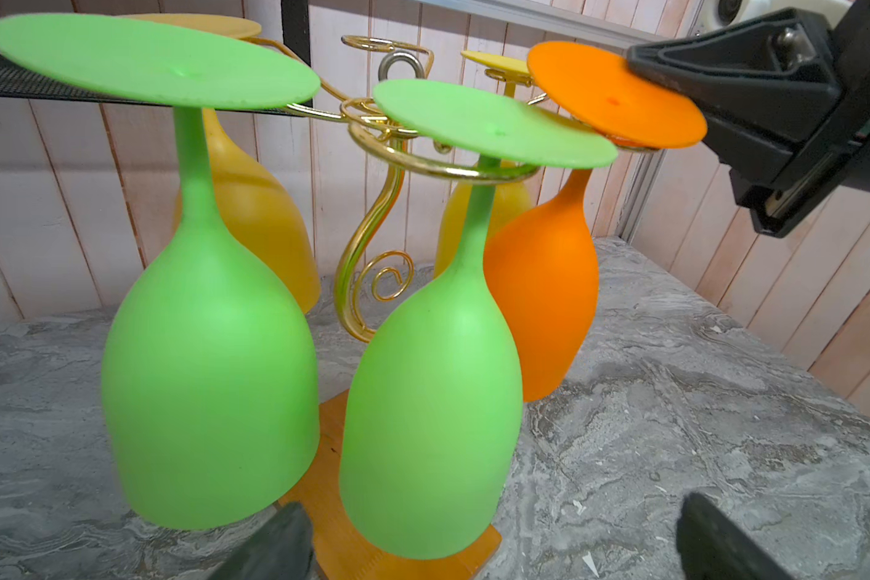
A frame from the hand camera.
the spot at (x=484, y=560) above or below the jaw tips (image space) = below
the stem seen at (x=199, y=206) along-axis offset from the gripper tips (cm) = 8
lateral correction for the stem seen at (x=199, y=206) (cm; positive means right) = -10
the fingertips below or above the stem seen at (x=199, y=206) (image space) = below
